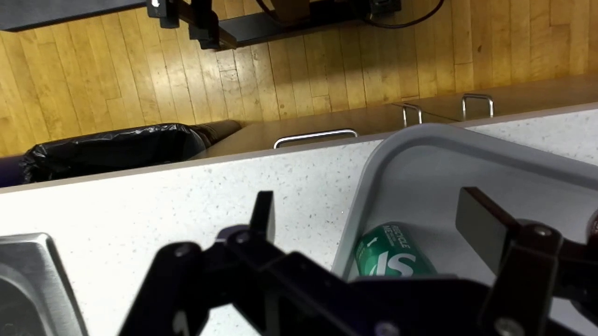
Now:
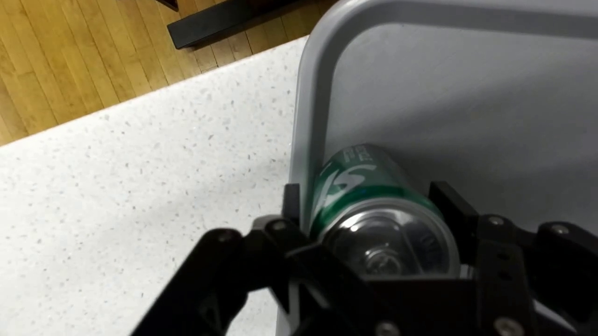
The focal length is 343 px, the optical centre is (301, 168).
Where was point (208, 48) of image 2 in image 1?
[230, 52]
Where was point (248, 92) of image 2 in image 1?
[319, 172]
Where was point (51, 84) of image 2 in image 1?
[70, 57]
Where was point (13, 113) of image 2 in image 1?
[26, 78]
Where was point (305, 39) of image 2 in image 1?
[368, 143]
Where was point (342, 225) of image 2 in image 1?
hidden
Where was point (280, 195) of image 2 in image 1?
[327, 247]
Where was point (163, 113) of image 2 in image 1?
[254, 176]
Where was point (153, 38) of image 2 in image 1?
[178, 33]
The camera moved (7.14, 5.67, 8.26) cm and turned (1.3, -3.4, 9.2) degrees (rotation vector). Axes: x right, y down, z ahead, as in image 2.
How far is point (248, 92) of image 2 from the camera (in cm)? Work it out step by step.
In image 1: (319, 172)
Lens distortion: small
With the camera's turn undone = (319, 172) rotated by (-1.3, 3.4, -9.2) degrees = (340, 175)
Shift in x = 340 - 248 = 92 px
Pixels from centre = 340 - 301 = 39 px
Depth = (focal length × move right - pixels from centre × move ahead) / shift = (343 × 7.14 - 39 × 8.26) / 92 = (2449.02 - 322.14) / 92 = 2126.88 / 92 = 23.1 cm
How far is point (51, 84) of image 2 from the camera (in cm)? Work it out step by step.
In image 1: (70, 57)
Lens distortion: small
With the camera's turn undone = (70, 57) rotated by (-1.3, 3.4, -9.2) degrees = (86, 105)
Shift in x = 86 - 51 = 35 px
Pixels from centre = 86 - 301 = -215 px
Depth = (focal length × move right - pixels from centre × move ahead) / shift = (343 × 7.14 - (-215) × 8.26) / 35 = (2449.02 - (-1775.9)) / 35 = 4224.92 / 35 = 120.7 cm
